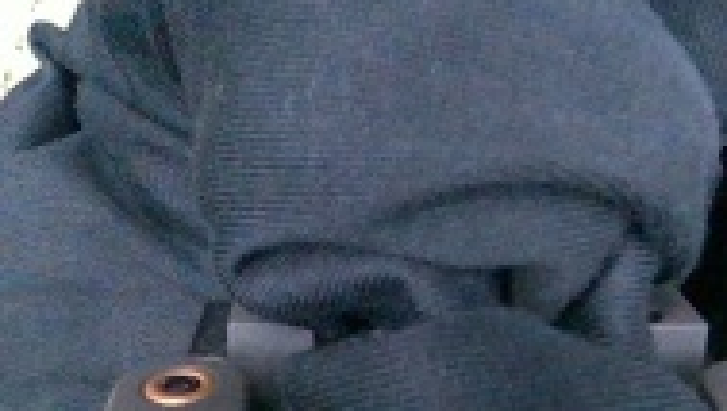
dark navy garment pixel: (428,90)
point (505,217) z-depth: 8.1 cm.
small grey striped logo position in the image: Not in this picture.
